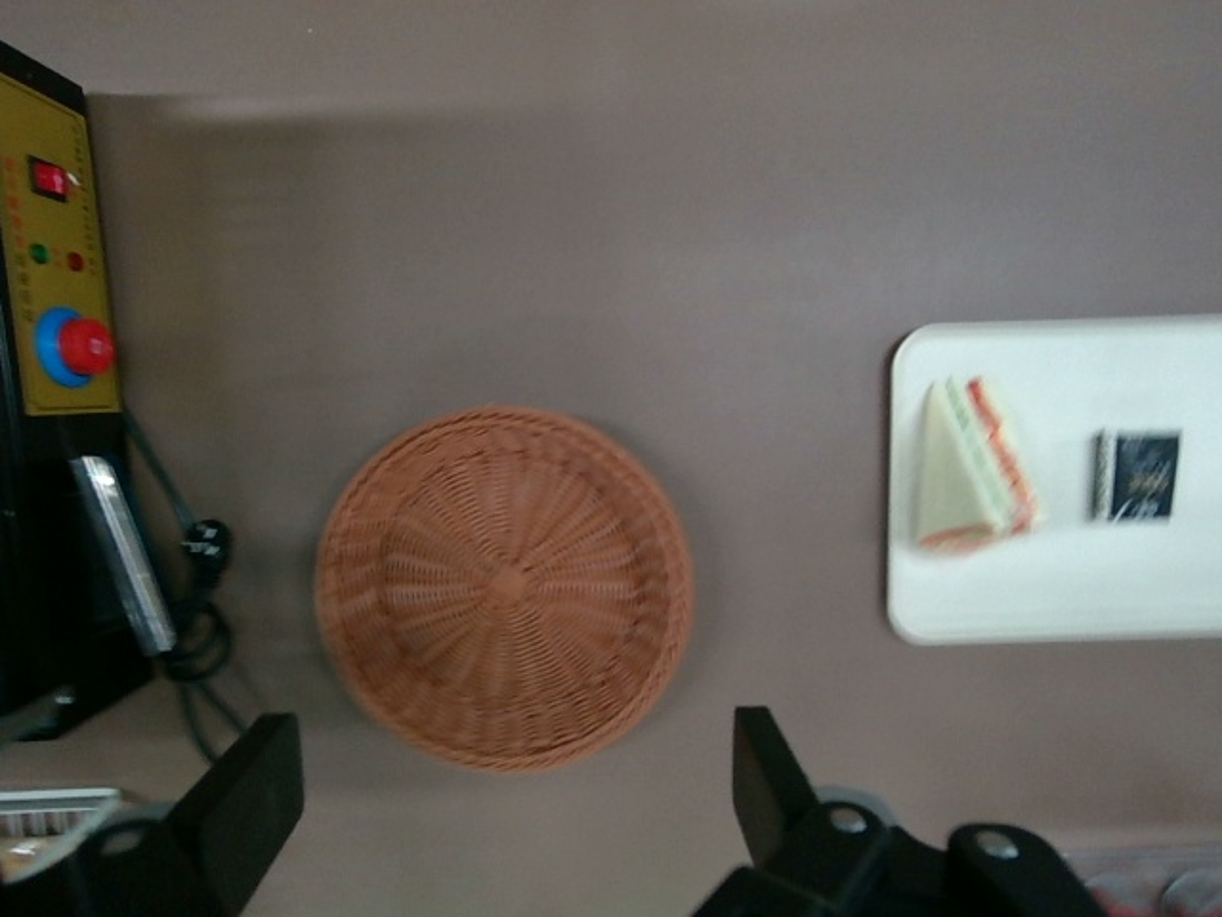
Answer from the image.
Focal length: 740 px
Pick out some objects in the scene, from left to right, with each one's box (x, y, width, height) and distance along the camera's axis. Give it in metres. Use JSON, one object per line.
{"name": "black yellow control box", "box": [0, 44, 149, 692], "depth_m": 0.526}
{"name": "round wicker basket", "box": [317, 407, 376, 365], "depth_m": 0.616}
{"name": "white rectangular tray", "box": [888, 315, 334, 329], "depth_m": 0.633}
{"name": "sandwich wedge", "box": [916, 376, 125, 176], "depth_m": 0.607}
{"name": "small black packet", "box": [1092, 432, 88, 90], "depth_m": 0.605}

